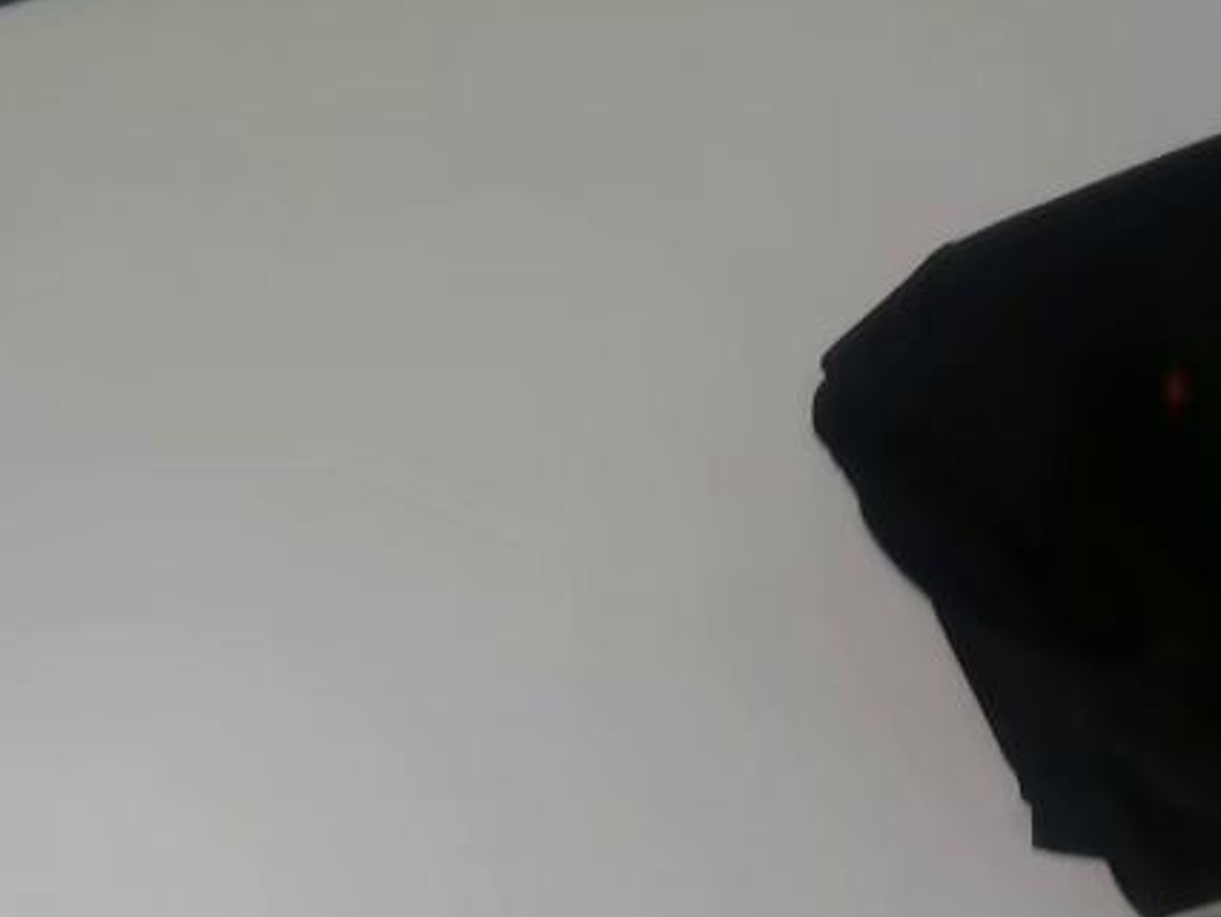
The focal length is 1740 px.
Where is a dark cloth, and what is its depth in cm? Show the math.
Position in the image: (1165, 531)
Edges: (1123, 173), (1123, 886)
Size in pixels = 886 - 173 = 713 px
True size ≈ 17.8 cm
Distance from the camera = focal length · true size / size in pixels = 1740 · 17.8 / 713 = 43.4 cm
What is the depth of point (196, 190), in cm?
49.3
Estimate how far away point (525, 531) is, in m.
0.467
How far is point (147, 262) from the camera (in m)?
0.493
